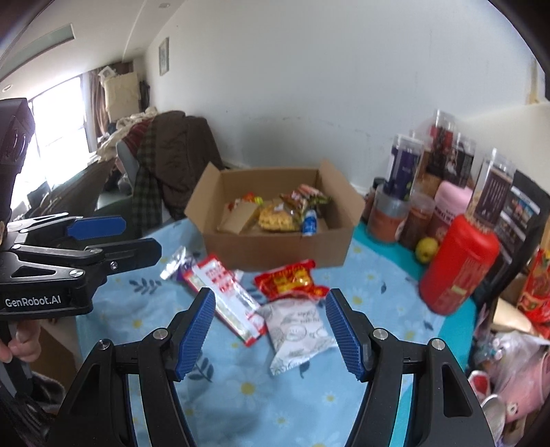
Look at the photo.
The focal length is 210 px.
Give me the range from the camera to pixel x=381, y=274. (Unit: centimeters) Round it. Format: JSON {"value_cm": 34}
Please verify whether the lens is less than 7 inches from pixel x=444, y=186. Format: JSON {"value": false}
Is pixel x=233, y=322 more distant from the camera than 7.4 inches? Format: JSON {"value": true}
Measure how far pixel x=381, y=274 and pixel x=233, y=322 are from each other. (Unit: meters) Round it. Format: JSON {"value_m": 0.26}
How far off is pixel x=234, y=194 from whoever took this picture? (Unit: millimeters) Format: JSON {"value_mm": 505}
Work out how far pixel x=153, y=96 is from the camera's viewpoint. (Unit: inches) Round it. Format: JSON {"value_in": 74}
